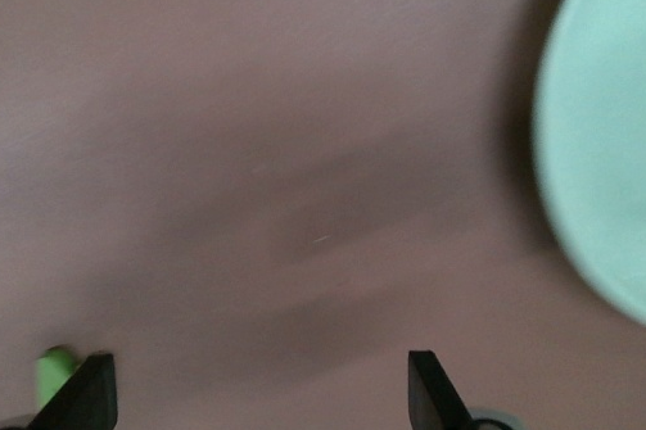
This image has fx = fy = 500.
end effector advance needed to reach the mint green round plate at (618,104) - 4 centimetres
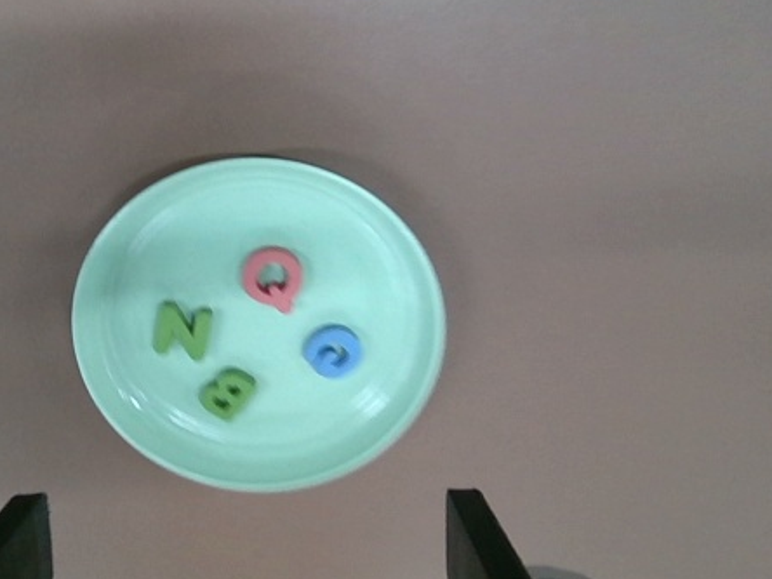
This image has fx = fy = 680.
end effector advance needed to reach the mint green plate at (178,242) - 21 centimetres
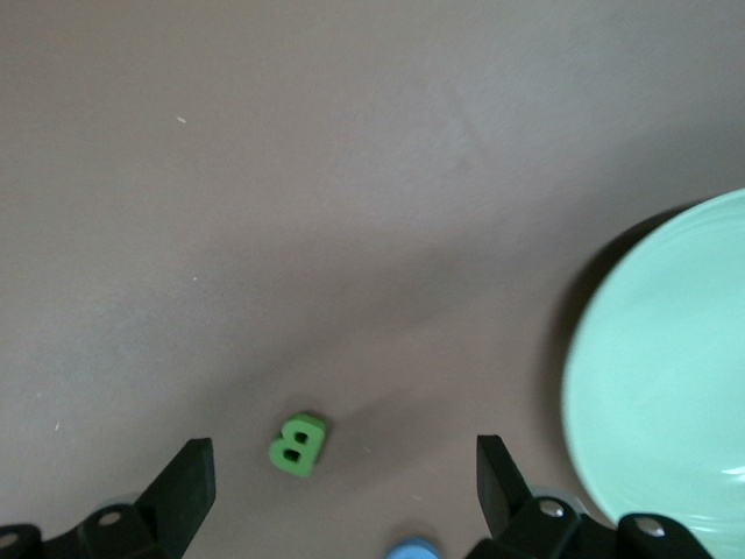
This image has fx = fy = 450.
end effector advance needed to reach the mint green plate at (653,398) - 8 centimetres
